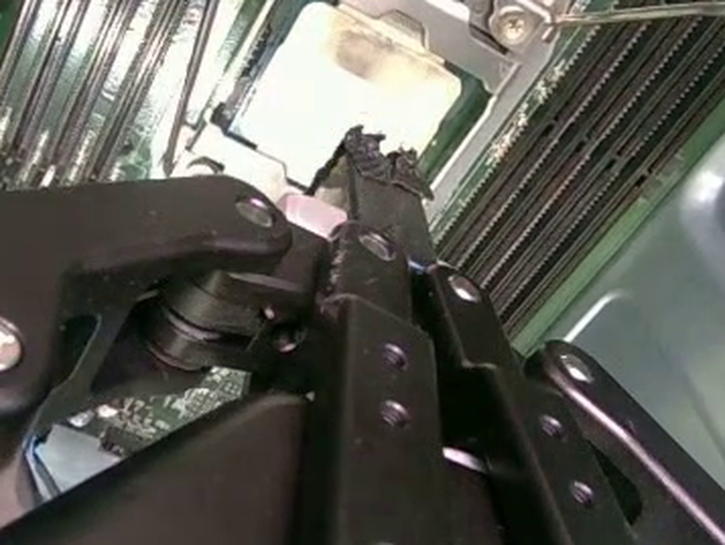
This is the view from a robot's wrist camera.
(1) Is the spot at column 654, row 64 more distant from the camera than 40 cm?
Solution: nope
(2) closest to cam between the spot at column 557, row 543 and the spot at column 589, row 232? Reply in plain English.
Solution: That's the spot at column 557, row 543.
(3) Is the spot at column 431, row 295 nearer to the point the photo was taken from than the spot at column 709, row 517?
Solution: nope
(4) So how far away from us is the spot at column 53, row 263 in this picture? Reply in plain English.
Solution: About 8.1 cm.
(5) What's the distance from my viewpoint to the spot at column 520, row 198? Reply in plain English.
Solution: It's about 21.7 cm away.
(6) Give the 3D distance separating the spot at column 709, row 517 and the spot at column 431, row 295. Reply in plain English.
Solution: Approximately 4.8 cm.
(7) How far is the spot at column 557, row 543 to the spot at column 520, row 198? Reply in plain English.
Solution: Roughly 14.8 cm in a straight line.
